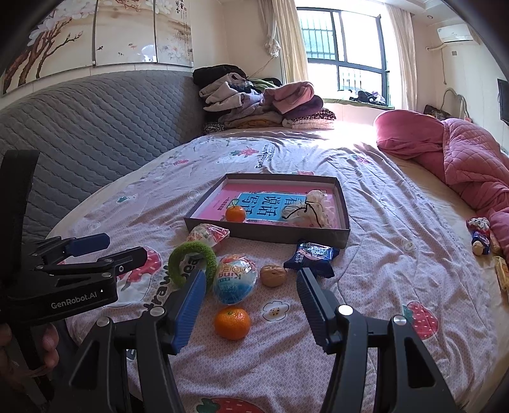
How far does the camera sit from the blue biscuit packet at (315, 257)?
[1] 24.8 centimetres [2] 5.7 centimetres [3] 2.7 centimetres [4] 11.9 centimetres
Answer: [1] 24.8 centimetres
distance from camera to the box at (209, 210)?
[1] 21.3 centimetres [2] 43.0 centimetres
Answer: [2] 43.0 centimetres
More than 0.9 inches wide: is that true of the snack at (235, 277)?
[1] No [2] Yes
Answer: [2] Yes
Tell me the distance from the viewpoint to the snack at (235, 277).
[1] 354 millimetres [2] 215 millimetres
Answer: [2] 215 millimetres
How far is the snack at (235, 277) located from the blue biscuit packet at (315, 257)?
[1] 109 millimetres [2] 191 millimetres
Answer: [1] 109 millimetres
